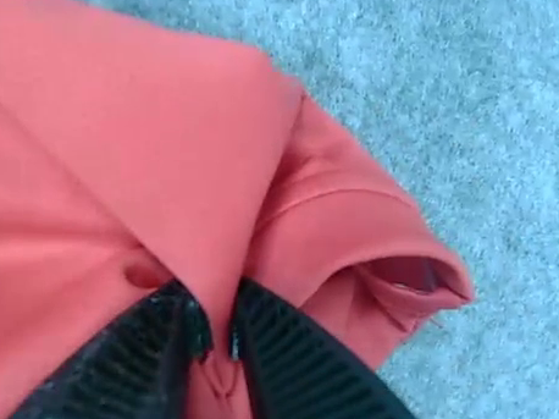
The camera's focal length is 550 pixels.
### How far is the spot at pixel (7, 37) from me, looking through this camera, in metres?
About 0.116 metres

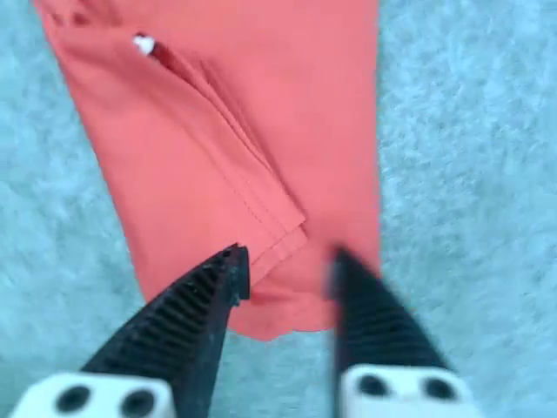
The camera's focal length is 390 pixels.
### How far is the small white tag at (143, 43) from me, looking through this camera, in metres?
About 0.165 metres

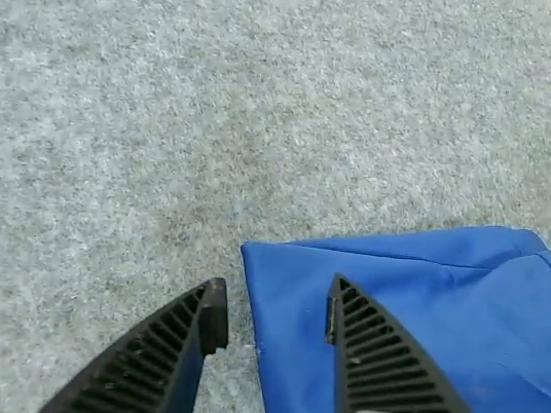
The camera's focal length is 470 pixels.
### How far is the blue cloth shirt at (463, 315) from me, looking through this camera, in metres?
About 0.219 metres

